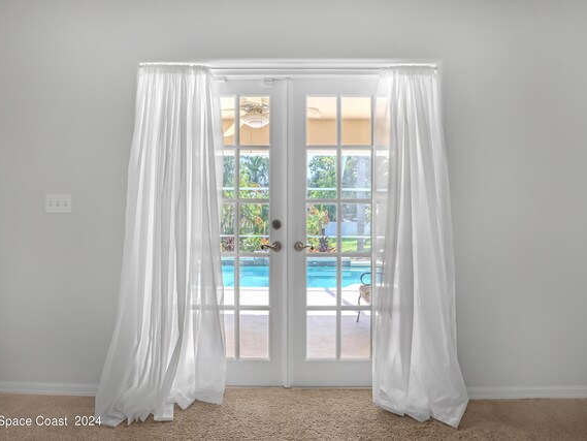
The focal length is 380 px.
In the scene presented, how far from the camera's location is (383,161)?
236 cm

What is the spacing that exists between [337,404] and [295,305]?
645 millimetres

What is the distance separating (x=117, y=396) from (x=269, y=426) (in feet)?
2.97

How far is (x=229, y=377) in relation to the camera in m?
2.51

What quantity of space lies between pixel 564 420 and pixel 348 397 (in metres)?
1.23

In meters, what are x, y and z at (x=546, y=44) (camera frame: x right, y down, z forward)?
(1.61, -1.12, 2.45)

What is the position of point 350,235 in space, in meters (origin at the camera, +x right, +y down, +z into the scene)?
(0.38, 0.10, 2.52)

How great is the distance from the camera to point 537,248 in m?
2.46

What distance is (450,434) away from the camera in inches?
81.1

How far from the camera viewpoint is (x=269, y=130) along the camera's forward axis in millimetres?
2492

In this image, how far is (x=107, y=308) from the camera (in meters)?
2.42

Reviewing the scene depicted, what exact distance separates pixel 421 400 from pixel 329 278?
89 centimetres

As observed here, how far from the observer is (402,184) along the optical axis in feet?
7.57

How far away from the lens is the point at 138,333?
225cm

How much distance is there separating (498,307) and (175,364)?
2.04m

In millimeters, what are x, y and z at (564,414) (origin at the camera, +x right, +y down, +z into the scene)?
(1601, 1145, 2266)

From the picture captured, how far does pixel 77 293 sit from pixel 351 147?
2019 mm

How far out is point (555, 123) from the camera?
245 centimetres
